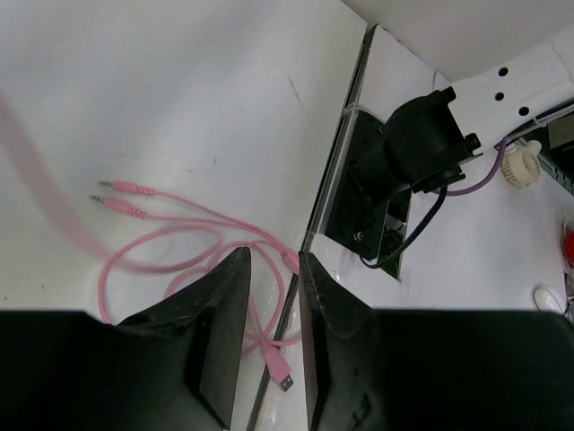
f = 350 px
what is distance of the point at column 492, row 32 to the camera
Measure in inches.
21in
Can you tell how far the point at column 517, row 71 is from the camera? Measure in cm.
28cm
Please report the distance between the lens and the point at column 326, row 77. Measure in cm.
48cm
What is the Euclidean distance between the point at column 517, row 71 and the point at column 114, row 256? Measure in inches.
14in
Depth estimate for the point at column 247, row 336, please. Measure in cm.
32cm
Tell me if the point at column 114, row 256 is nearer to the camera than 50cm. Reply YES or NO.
YES
